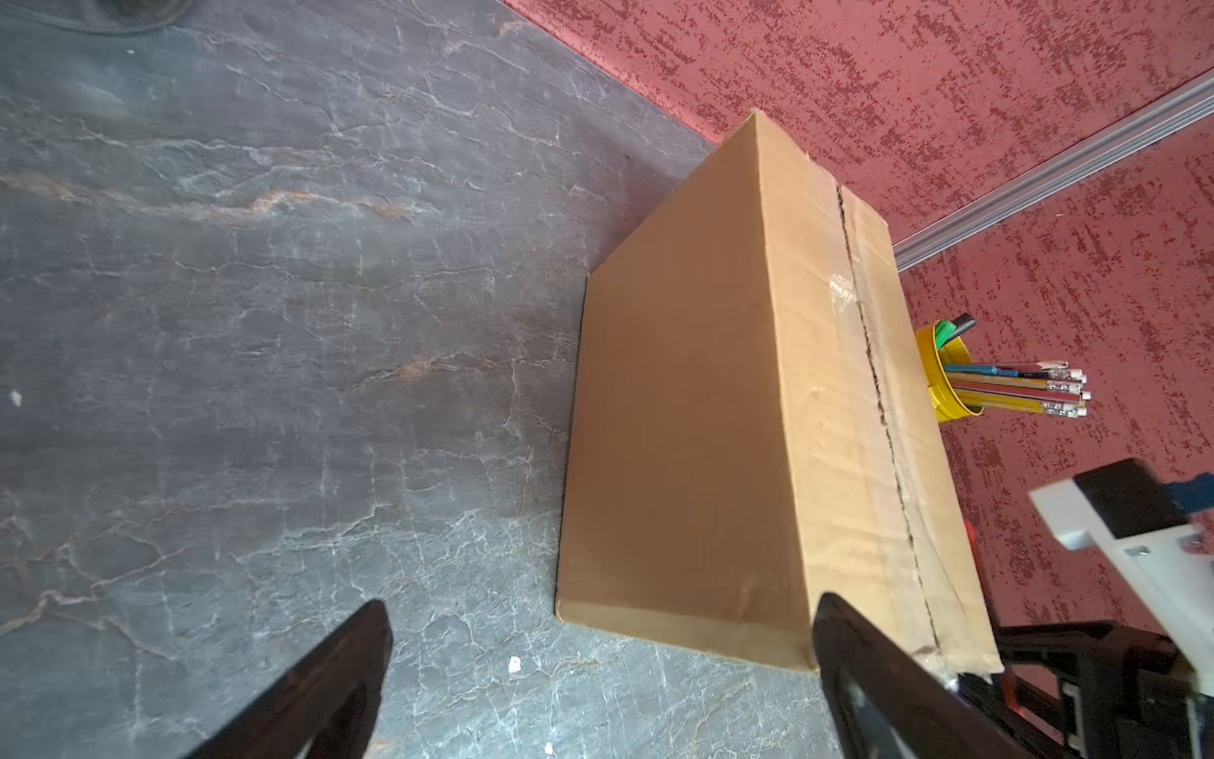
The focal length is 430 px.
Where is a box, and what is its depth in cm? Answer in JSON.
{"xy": [760, 481], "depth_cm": 15.1}
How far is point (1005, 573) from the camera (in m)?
0.582
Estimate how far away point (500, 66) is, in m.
0.364
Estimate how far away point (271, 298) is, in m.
0.220
